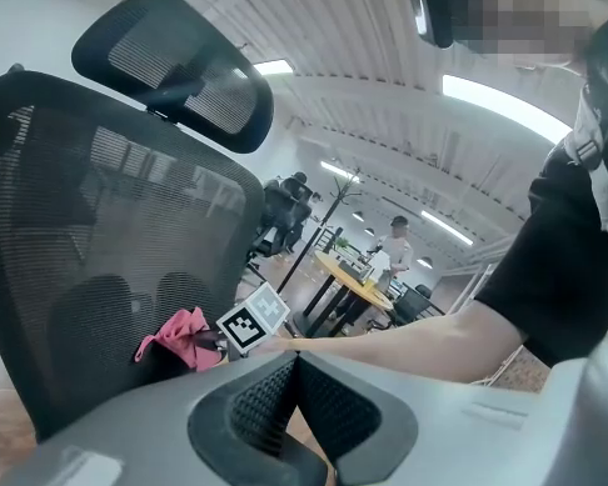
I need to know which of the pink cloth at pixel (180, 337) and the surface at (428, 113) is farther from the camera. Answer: surface at (428, 113)
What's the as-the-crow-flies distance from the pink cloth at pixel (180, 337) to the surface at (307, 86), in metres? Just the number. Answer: 3.563
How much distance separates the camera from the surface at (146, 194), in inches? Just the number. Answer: 8.7
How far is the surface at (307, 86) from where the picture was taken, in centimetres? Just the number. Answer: 261.1
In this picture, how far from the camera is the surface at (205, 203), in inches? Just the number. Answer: 12.5
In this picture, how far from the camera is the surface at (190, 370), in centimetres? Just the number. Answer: 29.6
